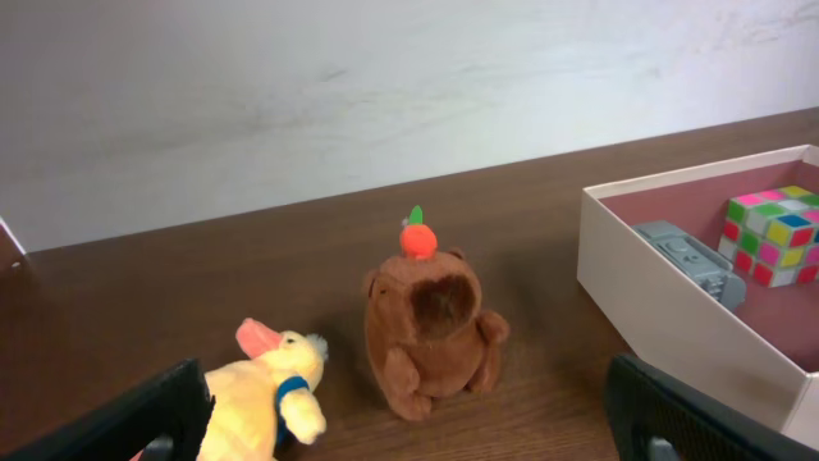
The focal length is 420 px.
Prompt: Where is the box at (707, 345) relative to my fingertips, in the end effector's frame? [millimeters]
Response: In the gripper's frame, the offset from the fingertips to the box at (707, 345) is 158 millimeters to the right, 77 millimeters down and 99 millimeters forward.

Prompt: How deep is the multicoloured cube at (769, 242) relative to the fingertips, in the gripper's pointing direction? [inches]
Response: The multicoloured cube at (769, 242) lies ahead of the gripper tips, along the gripper axis, by 8.3 inches.

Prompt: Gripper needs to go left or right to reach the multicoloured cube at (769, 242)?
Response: With the gripper as reference, the multicoloured cube at (769, 242) sits to the right.

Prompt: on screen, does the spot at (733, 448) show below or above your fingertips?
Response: In the photo, the spot at (733, 448) is below the fingertips.

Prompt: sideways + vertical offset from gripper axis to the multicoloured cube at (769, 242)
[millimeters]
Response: To center the multicoloured cube at (769, 242) on the tool axis, the gripper moves 277 millimeters to the right and 74 millimeters down.

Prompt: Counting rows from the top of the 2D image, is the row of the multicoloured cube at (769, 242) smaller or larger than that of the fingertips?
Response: The row number is smaller for the multicoloured cube at (769, 242).

